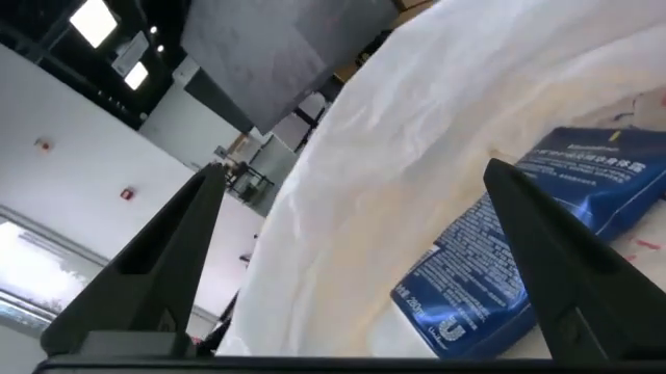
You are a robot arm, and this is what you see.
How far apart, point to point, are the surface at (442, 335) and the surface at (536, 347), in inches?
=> Looks like 1.9 inches.
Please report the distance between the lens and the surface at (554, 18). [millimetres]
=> Roughly 165 millimetres from the viewpoint.
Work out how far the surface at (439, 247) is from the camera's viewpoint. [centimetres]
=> Around 21.1 centimetres.
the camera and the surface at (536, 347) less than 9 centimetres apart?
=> No
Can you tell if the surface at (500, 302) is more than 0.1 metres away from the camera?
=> Yes
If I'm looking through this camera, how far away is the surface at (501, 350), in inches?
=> Approximately 6.7 inches.
